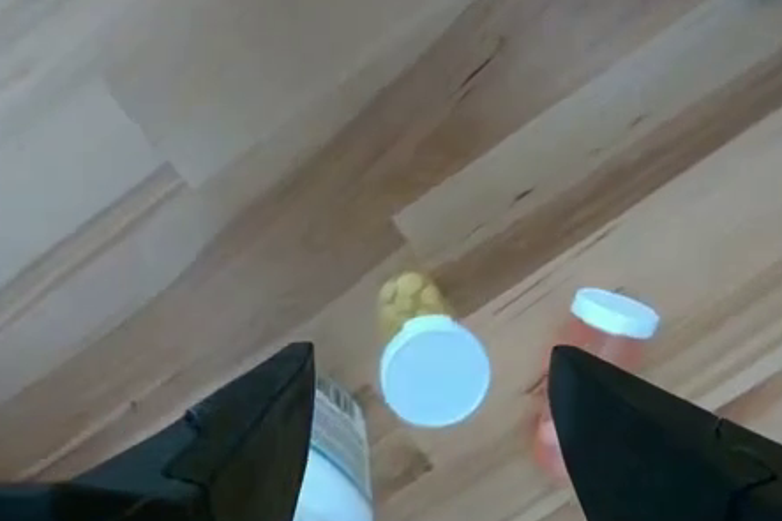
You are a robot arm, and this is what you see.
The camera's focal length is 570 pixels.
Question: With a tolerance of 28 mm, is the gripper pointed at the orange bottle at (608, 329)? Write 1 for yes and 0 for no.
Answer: 0

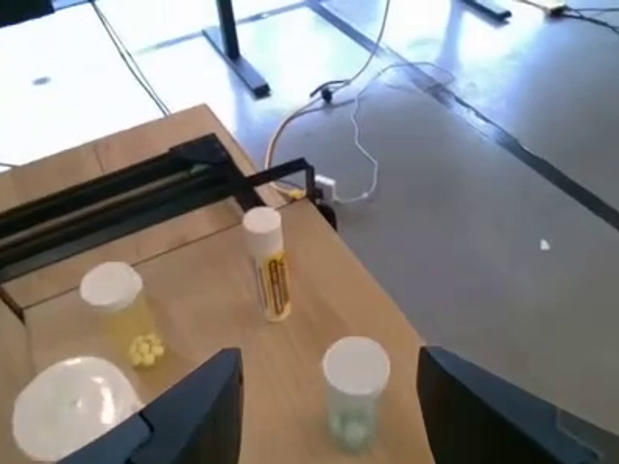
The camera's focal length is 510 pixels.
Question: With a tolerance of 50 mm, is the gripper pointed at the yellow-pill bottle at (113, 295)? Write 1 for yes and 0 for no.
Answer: 0

